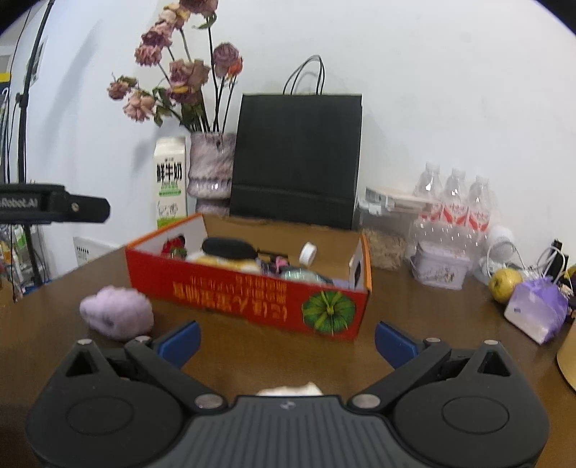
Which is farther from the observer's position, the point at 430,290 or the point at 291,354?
the point at 430,290

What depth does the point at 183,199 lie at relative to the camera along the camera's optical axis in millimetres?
555

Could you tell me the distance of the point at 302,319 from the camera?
295mm

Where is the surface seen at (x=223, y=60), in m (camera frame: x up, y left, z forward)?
(0.360, 0.119, 0.377)

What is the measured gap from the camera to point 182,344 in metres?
0.106

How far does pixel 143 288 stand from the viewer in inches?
13.41

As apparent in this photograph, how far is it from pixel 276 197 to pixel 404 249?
27.0 centimetres

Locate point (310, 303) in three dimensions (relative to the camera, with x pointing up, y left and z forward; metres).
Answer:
(-0.047, -0.023, 0.284)

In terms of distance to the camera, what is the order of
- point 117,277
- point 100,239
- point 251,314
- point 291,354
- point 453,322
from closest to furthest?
point 291,354 < point 251,314 < point 453,322 < point 117,277 < point 100,239

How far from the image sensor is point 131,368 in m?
0.073

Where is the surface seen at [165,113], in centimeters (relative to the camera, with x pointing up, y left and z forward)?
(31.8, 27.1, 47.9)

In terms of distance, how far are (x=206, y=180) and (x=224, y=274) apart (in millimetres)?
323

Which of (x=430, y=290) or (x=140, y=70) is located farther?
(x=140, y=70)

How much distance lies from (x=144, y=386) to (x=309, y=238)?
44.9 centimetres

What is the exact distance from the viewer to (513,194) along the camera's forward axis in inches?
17.58

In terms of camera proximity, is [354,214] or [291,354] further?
[354,214]

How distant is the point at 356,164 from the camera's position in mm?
443

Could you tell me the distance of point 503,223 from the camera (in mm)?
476

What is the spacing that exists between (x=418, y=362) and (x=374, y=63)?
0.622m

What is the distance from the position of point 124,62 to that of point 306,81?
0.689 meters

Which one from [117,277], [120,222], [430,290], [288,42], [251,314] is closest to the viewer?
[251,314]

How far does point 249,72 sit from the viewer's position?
540mm

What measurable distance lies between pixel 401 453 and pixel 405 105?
617mm
